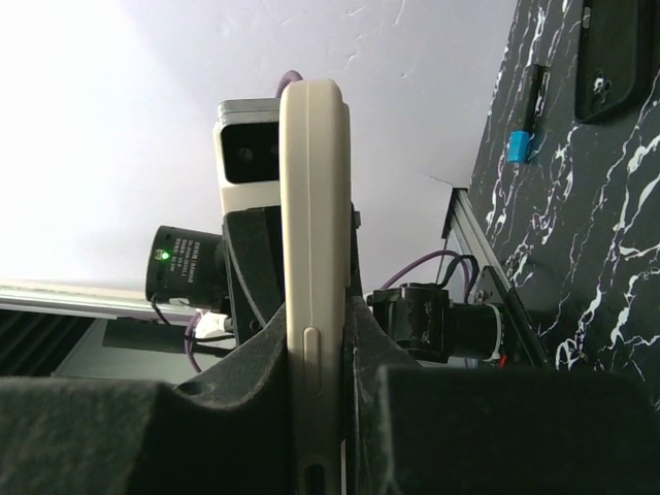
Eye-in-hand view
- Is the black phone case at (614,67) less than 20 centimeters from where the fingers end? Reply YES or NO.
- NO
